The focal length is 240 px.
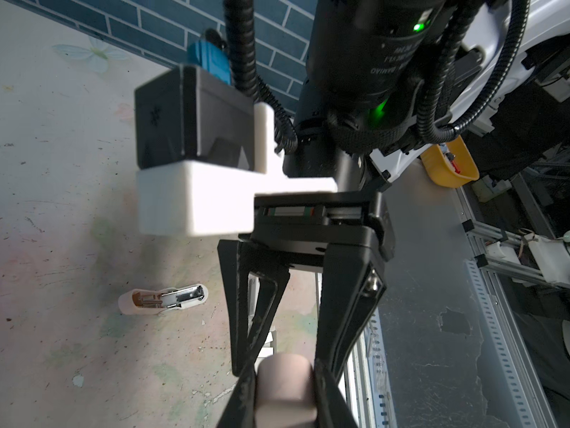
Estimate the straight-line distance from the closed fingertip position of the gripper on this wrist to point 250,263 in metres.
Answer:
0.069

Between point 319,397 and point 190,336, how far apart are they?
290 millimetres

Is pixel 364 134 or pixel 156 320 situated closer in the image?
pixel 364 134

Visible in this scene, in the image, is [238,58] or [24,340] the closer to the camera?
[238,58]

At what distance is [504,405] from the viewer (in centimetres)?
46.0

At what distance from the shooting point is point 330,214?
13.3 centimetres

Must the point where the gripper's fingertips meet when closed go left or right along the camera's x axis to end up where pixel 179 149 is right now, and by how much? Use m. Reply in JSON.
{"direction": "left", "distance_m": 0.028}

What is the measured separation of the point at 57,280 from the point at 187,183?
340mm

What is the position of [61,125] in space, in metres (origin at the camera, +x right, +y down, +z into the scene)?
(-0.342, -0.127, 0.378)

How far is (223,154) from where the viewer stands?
0.075 metres

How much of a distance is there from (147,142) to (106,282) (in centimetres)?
31.1

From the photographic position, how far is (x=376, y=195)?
0.120 metres

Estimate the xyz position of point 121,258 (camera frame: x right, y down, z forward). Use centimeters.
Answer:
(-22.1, 5.6, 32.1)

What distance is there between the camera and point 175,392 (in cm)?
27.3

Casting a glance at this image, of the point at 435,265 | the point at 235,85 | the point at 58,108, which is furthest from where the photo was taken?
the point at 435,265

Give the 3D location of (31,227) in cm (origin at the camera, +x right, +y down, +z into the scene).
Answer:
(-31.7, 1.6, 29.9)

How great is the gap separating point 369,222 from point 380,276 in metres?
0.028

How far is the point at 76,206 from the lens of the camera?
13.02 inches

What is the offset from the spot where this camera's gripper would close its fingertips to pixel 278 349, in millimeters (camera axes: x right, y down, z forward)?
(-8, 130, 253)

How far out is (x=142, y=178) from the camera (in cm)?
7.4

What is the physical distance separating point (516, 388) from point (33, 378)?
83.1cm

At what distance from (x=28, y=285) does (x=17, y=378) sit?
9.2 centimetres

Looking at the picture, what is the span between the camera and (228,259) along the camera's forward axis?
0.148m

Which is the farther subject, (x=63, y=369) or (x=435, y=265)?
(x=435, y=265)

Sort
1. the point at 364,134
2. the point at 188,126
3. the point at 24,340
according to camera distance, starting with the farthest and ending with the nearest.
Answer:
1. the point at 24,340
2. the point at 364,134
3. the point at 188,126

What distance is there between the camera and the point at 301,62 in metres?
0.589

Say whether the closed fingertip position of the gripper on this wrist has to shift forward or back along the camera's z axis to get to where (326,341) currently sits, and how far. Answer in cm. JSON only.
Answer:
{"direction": "forward", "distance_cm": 2.2}
